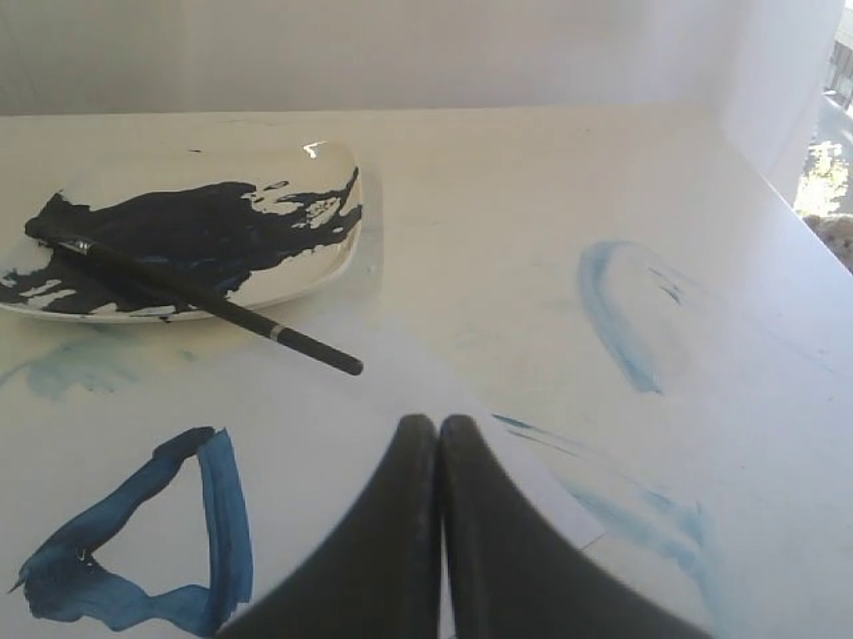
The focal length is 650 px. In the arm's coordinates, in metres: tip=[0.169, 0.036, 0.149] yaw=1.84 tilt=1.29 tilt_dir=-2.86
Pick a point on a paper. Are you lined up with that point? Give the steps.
Paper: at (291, 446)
Spot straight below the gripper: below the image
Offset right in the image ~ -0.066 m
Offset up in the image ~ 0.131 m
Image right, in the arm's axes = (cos(yaw), sin(yaw)) = (cos(1.84), sin(1.84)) = (-0.266, 0.964)
Image up, in the arm's axes = (-sin(yaw), cos(yaw)) = (-0.964, -0.266)
Move = offset right * image right + offset up * image up = -0.066 * (-0.266, 0.964) + 0.131 * (-0.964, -0.266) = (-0.109, -0.098) m
Target = tip + move = (0.169, 0.036) + (-0.109, -0.098) = (0.060, -0.062) m
Distance to move = sqrt((-0.109)**2 + (-0.098)**2) = 0.147 m
Lined up (within 0.02 m)? 0.147 >= 0.02, so no
